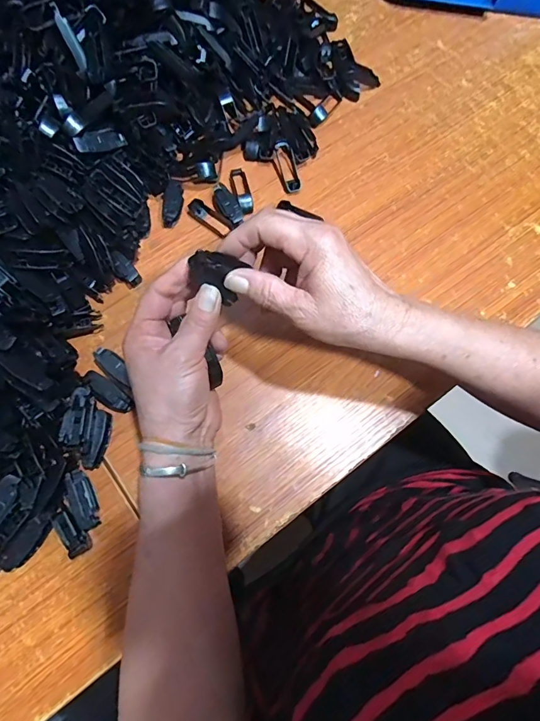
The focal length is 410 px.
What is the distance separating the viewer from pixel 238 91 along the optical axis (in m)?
0.454

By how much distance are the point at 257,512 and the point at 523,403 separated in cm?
22.9

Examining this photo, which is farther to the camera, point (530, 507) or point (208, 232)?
point (208, 232)

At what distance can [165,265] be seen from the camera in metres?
0.423

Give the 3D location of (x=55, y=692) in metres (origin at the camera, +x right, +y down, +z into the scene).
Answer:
(-0.166, 0.257, 0.320)

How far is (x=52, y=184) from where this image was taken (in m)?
0.367

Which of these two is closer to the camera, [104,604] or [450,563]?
[450,563]

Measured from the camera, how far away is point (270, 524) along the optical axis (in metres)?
0.358

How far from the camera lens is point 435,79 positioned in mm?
492

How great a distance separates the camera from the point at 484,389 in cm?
30.7

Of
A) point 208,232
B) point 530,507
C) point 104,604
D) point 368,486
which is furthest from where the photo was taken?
point 368,486

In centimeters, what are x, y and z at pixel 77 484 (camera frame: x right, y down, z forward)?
(-16.2, 10.5, 34.7)

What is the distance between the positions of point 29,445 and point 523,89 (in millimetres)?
647

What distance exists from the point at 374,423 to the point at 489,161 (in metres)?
0.325

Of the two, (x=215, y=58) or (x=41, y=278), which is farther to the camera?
(x=215, y=58)

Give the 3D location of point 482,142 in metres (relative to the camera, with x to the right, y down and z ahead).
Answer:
(0.240, -0.246, 0.467)

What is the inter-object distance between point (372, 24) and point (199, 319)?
0.476 metres

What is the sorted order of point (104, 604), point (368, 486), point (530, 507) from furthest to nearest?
point (368, 486)
point (104, 604)
point (530, 507)

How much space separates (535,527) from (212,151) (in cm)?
42.7

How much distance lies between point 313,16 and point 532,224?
0.357 meters

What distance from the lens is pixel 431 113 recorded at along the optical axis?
18.81 inches

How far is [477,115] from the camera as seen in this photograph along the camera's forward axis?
479 mm

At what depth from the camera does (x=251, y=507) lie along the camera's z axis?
1.188 ft
